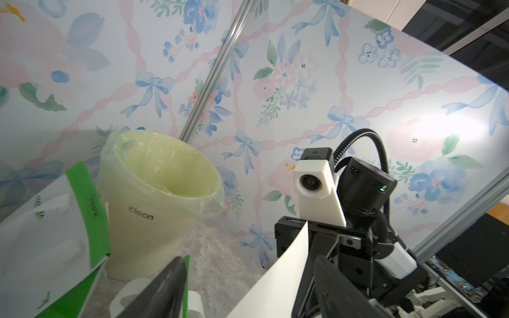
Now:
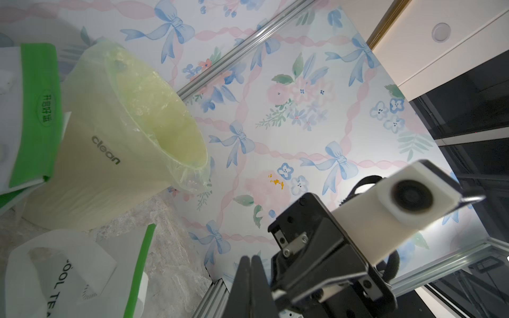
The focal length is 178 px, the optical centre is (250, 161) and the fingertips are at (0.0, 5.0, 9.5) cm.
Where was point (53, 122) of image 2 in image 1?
[100, 215]
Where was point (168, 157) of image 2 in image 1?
[183, 198]
